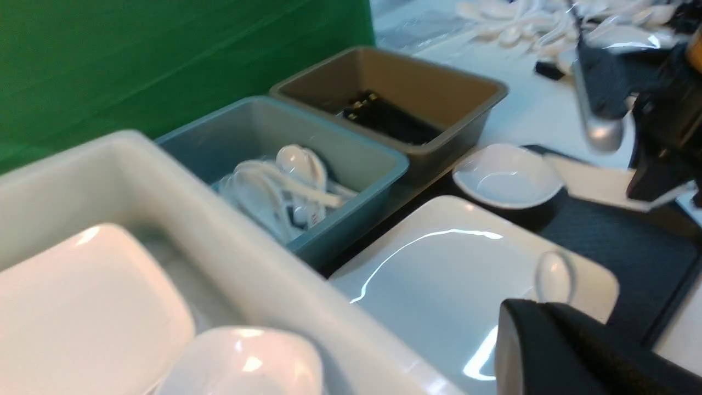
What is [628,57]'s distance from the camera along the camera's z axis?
343 millimetres

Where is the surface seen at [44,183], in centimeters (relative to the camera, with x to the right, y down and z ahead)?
(-33.0, -2.2, 53.3)

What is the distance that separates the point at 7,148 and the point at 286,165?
32.0 cm

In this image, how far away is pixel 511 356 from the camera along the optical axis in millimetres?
104

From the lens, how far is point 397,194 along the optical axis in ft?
2.132

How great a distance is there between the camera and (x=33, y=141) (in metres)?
0.563

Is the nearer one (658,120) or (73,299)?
(658,120)

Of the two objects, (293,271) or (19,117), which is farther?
(19,117)

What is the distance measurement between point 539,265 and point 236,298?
1.062 feet

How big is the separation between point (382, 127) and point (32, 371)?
56.7 cm

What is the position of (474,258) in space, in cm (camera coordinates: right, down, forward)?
(13.9, 6.3, 57.0)

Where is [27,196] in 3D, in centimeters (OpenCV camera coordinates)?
(-34.5, -0.8, 52.7)

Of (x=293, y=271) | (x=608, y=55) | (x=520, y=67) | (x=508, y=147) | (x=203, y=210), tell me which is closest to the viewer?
(x=608, y=55)

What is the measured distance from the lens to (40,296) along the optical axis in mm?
510

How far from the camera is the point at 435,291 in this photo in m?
0.539

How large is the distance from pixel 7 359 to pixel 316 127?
0.436 m

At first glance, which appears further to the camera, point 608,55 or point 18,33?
point 18,33

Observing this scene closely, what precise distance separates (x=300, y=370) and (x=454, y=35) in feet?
3.127

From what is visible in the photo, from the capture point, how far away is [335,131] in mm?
670

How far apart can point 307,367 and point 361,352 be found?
0.182 feet

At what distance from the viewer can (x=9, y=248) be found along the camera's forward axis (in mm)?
536

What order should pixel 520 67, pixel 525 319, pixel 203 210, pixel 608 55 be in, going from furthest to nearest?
pixel 520 67 > pixel 203 210 > pixel 608 55 > pixel 525 319

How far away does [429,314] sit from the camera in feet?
1.692
